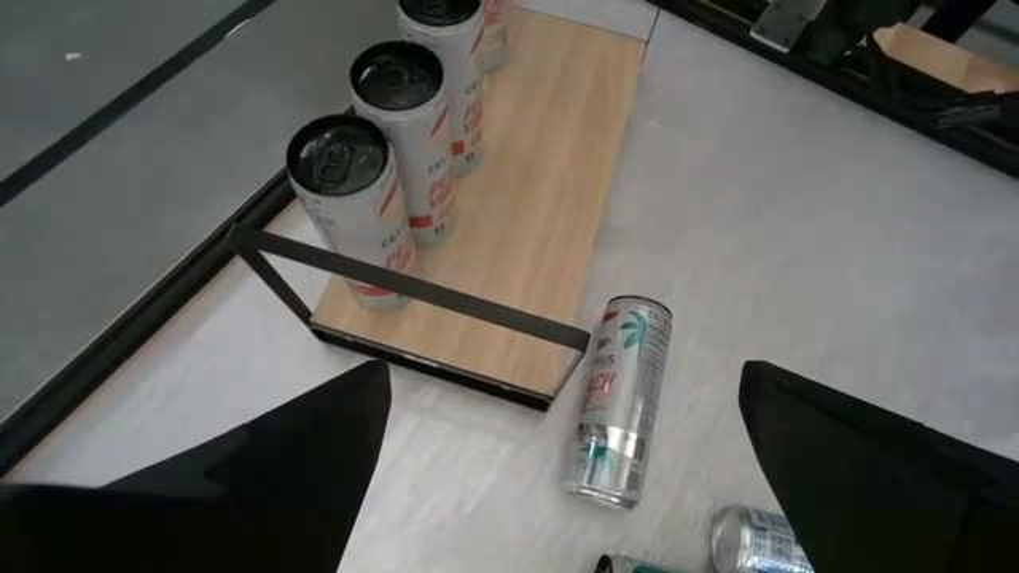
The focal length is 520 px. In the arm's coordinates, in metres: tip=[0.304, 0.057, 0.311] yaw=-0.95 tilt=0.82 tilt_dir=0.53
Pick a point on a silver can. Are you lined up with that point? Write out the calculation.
Silver can: at (618, 398)
Spot straight below the gripper: (492, 503)
Gap right in the picture ~ 0.089 m
Gap up in the picture ~ 0.067 m
Picture right, in the arm's axes = (cos(yaw), sin(yaw)) = (cos(-0.95), sin(-0.95)) = (0.582, -0.813)
Picture up, in the arm's axes = (-sin(yaw), cos(yaw)) = (0.813, 0.582)
Move = gap right * picture right + gap up * picture up = 0.089 * (0.582, -0.813) + 0.067 * (0.813, 0.582) = (0.106, -0.033) m
Goal = tip + move = (0.304, 0.057) + (0.106, -0.033) = (0.410, 0.024) m
Length of the move = sqrt(0.106**2 + (-0.033)**2) = 0.111 m
Lined up (within 0.02 m)? 0.111 >= 0.02, so no
